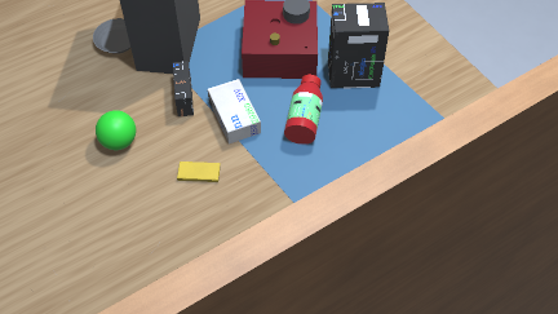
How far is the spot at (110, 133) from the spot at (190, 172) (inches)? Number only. 4.8
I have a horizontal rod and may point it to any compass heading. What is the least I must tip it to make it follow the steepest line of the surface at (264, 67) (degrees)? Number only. 90
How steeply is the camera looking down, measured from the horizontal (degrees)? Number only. 56
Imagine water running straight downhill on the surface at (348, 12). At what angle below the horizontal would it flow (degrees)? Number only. 0
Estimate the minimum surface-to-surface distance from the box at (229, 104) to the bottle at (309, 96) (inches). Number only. 1.4
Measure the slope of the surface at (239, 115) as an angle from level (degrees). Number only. 0
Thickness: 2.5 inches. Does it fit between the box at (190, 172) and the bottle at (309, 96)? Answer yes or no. yes
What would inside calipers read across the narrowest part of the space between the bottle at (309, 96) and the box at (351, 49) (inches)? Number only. 0.6
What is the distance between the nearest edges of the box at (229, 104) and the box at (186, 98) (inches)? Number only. 0.9
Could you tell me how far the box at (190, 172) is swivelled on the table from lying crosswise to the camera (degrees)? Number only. 3
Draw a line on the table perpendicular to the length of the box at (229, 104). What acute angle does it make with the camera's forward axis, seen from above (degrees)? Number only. 67
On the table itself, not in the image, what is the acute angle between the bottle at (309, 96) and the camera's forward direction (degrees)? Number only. 11
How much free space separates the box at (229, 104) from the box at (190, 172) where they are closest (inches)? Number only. 1.5
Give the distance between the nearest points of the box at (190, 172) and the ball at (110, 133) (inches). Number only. 2.9
